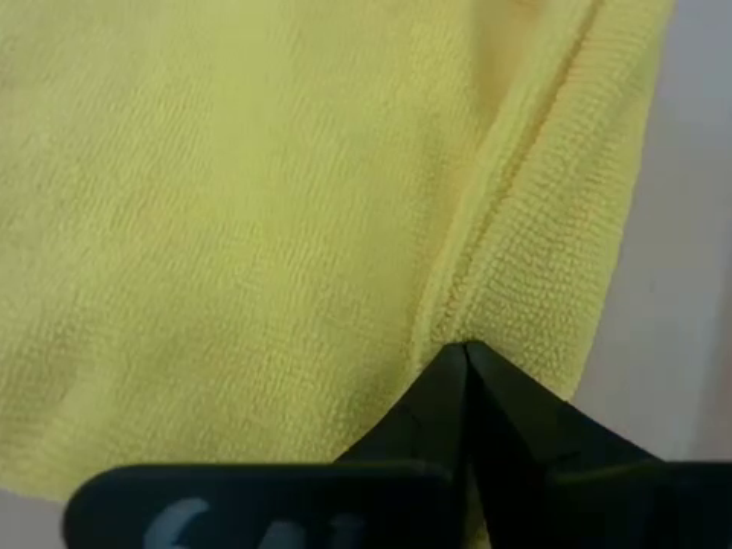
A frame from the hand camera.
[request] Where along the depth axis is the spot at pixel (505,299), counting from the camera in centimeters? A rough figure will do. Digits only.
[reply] 11
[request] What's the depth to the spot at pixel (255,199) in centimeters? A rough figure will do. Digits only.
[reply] 13
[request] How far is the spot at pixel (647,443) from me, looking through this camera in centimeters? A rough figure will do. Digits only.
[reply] 11
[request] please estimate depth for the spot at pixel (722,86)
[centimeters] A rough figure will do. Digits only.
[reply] 13
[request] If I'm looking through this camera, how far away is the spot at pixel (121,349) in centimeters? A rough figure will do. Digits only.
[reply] 12
